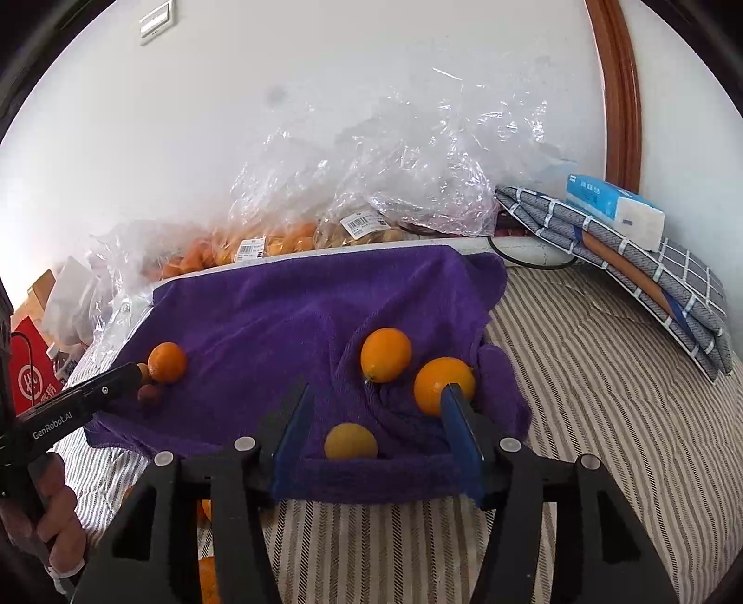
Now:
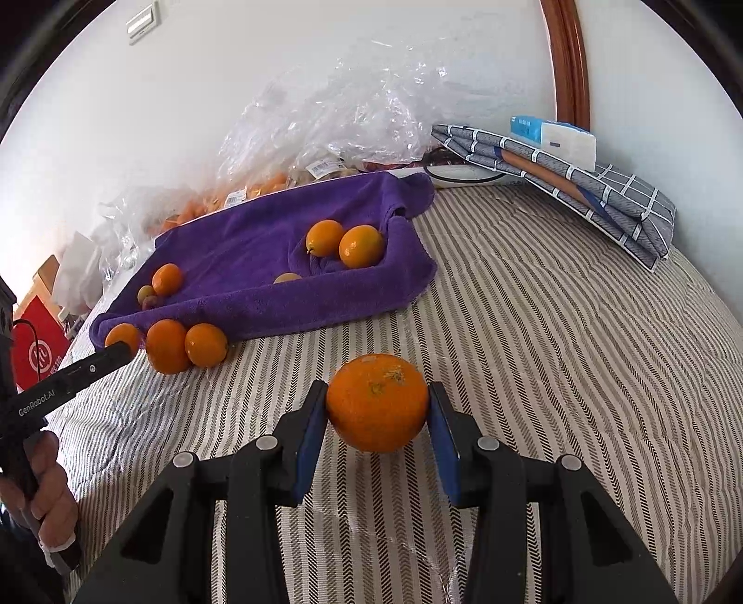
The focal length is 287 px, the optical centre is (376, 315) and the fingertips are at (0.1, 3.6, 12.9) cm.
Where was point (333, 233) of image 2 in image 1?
[400, 356]
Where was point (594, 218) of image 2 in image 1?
[672, 326]
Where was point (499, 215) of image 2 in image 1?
[576, 315]
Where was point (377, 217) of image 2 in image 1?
[445, 322]
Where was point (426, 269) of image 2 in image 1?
[524, 416]
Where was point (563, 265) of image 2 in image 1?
[647, 395]
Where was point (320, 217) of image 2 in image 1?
[366, 306]
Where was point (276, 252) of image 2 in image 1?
[312, 356]
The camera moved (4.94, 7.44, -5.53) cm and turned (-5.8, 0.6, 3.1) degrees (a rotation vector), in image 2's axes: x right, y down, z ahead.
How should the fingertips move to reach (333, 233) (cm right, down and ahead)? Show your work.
Match in image 1: (400, 356)
Lens distortion: small
Without the rotation = (400, 356) rotated by (5.8, -0.6, -3.1) degrees = (398, 325)
Parallax in y = 325 - 233 = 92 px
Pixels from centre = 325 - 315 = 10 px
Depth = (focal length * move down - pixels from centre * move ahead) / parallax = (287 * 7.44 - 10 * (-5.53)) / 92 = (2135.28 - (-55.3)) / 92 = 2190.58 / 92 = 23.8 cm
Right of the camera ≈ -3.7 cm
Down from the camera ≈ -7.1 cm
From the fingertips = (right, down, depth) - fingertips = (-3.7, -7.1, 23.8) - (0.1, 3.6, 12.9) = (-3.8, -10.7, 10.9) cm
Would the fingertips close on that exact spot? no
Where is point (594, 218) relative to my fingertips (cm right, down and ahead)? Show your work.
Match in image 1: (672, 326)
Lens distortion: too large to triangulate
Estimated depth ≈ 20.5 cm
Right of the camera ≈ 21.0 cm
Down from the camera ≈ -9.4 cm
From the fingertips = (right, down, depth) - fingertips = (21.0, -9.4, 20.5) - (0.1, 3.6, 12.9) = (20.9, -13.0, 7.6) cm
Would the fingertips close on that exact spot? no
